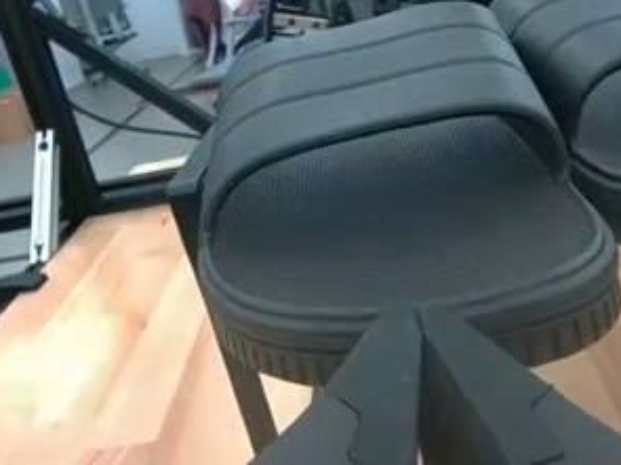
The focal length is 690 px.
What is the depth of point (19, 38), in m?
0.730
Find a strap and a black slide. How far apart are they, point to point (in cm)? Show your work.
Strap: pixel (438, 76), depth ~ 19.6 cm
Black slide: pixel (392, 203), depth ~ 18.0 cm
Offset in the image plane ~ 3.9 cm
Depth offset = 19.6 - 18.0 = 1.6 cm
Total distance = sqrt(offset in the image plane**2 + depth offset**2) = sqrt(3.9**2 + 1.6**2) = 4.2 cm
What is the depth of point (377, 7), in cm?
55.2
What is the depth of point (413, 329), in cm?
9.4
